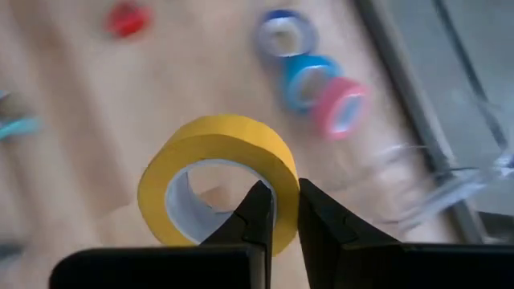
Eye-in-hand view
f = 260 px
1. Suppose the pink tape roll located at (340,107) gets flicked horizontally so it leaves the picture as soon as possible. Does it go left or right?
(A) right
(B) left
A
2. The yellow tape roll located at (233,140) is not as close as the pink tape roll located at (340,107) to which side edge of the photo, left or right?
(A) right
(B) left
A
3. Which way, left or right, should the view swing so the shot moves off the blue tape roll located at (311,69) and onto the yellow tape roll located at (233,140)?
(A) right
(B) left
B
4. Sliding a ruler held flat across the picture from its bottom edge upward, which of the yellow tape roll located at (233,140) or the blue tape roll located at (311,69) does the ruler reach first?
(A) the blue tape roll
(B) the yellow tape roll
B
